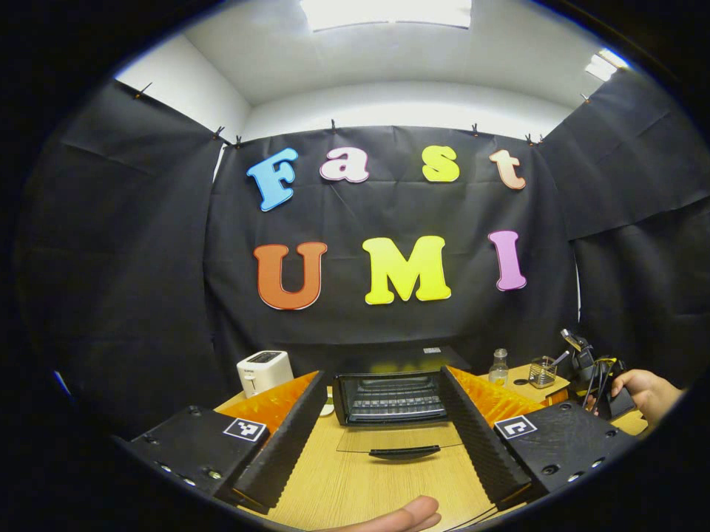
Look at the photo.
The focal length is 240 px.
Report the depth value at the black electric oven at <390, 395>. 23 in
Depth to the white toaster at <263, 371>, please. 23 in
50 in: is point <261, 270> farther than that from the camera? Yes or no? No
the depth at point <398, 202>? 39 in
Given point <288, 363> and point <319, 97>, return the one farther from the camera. Point <319, 97>
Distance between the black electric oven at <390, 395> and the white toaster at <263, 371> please 15 in
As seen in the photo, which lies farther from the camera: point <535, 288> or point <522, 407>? Point <535, 288>
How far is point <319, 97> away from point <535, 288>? 74 in
